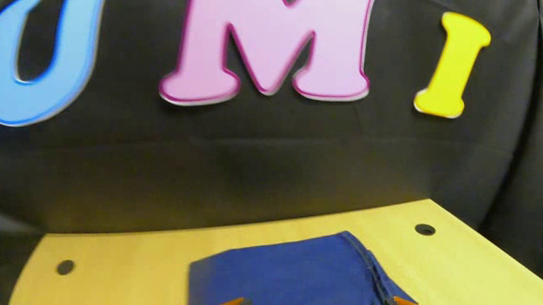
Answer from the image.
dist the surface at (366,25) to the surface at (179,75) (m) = 0.313
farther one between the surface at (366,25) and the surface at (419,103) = surface at (419,103)
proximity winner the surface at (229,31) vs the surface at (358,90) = surface at (229,31)
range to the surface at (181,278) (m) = 0.402
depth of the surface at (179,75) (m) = 0.369
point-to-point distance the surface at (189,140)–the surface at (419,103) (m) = 0.452
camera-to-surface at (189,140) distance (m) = 0.422
